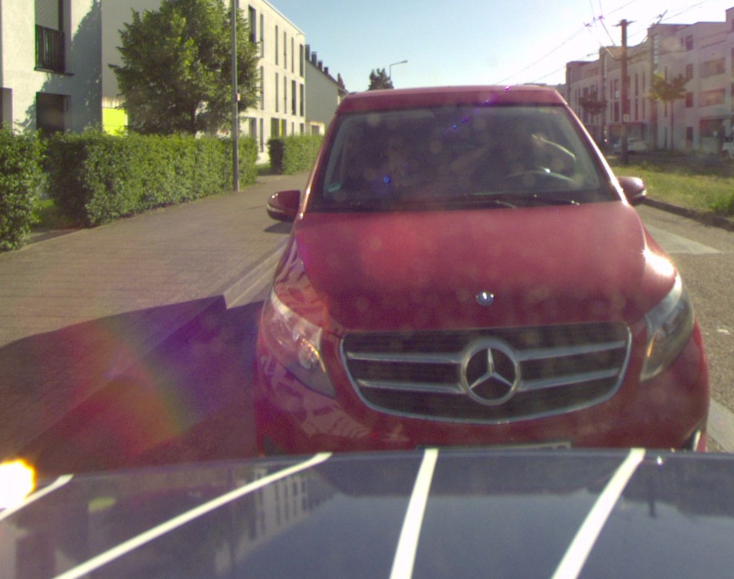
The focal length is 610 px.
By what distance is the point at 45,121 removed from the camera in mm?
14950

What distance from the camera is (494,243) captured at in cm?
285

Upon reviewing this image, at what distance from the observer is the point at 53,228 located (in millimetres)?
10897

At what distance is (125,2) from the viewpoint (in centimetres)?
2215

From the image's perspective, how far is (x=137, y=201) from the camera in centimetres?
1168

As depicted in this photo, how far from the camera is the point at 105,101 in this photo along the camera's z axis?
65.2 ft

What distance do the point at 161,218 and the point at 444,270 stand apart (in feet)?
34.8

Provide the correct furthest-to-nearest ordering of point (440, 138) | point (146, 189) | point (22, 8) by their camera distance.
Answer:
point (22, 8)
point (146, 189)
point (440, 138)

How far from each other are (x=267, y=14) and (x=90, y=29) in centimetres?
1847

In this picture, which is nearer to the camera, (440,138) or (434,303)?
(434,303)

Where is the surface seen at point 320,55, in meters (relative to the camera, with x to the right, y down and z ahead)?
(-5.31, -27.19, 68.10)

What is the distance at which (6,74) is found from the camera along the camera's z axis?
13.0 metres

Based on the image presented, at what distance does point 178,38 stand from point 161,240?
880cm

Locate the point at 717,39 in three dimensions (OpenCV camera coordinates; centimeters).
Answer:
(3346, -2314, 5105)

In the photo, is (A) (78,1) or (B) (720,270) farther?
(A) (78,1)

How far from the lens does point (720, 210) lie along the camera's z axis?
31.1ft

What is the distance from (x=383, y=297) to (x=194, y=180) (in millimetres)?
12578

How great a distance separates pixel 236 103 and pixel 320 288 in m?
14.6

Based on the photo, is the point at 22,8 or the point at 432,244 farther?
the point at 22,8

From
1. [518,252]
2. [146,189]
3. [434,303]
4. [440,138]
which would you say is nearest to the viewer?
[434,303]

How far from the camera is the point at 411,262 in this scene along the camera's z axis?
106 inches

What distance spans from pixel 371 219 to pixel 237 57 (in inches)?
603

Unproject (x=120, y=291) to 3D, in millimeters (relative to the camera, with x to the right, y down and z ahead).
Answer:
(-2521, -48, 6895)
